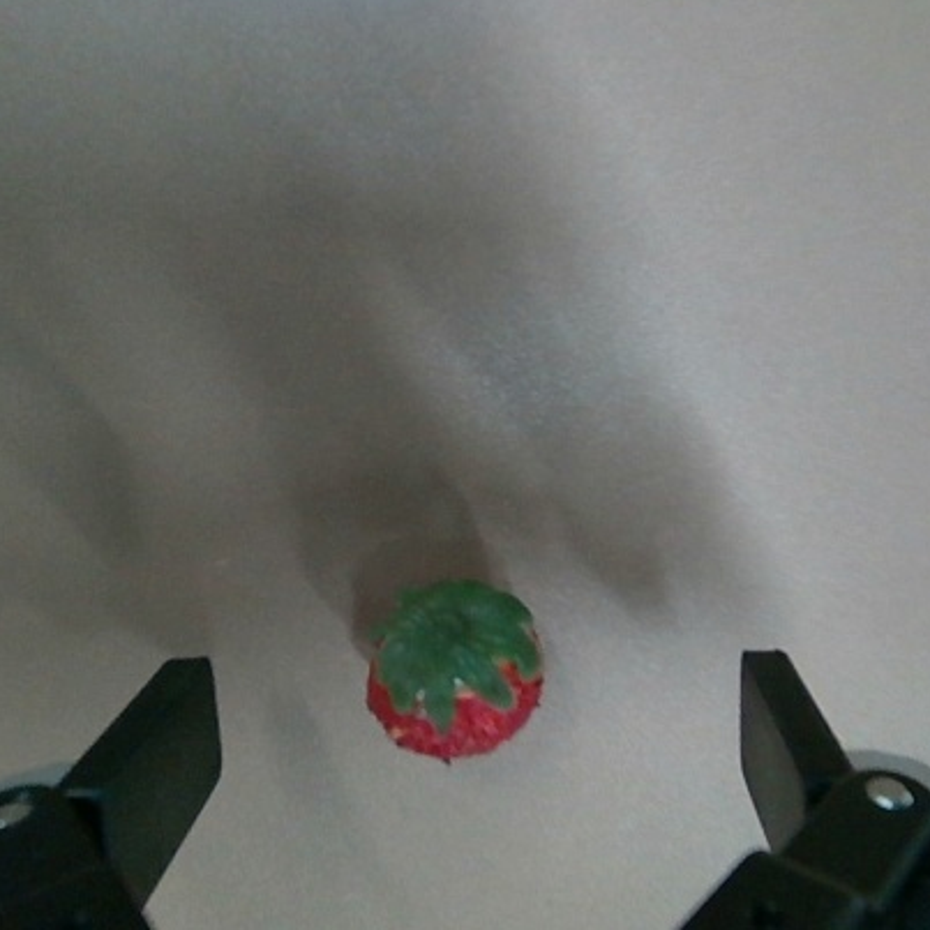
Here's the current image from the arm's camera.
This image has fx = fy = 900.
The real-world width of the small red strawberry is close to 3.0 cm.
